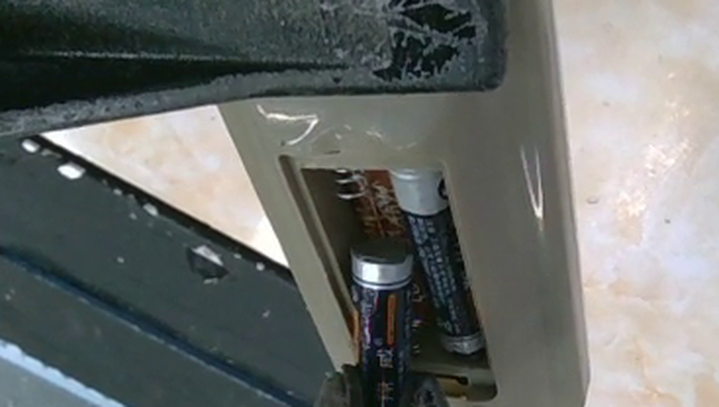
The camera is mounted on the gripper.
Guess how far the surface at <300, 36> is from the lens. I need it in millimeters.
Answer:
About 92mm.
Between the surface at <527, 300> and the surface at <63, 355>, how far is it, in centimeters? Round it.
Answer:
About 32cm.
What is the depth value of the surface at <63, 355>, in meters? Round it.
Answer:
About 0.40m.
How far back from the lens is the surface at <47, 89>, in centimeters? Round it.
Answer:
About 10cm.
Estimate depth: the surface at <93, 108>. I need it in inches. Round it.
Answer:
About 4in.
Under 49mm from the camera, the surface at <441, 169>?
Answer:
No.
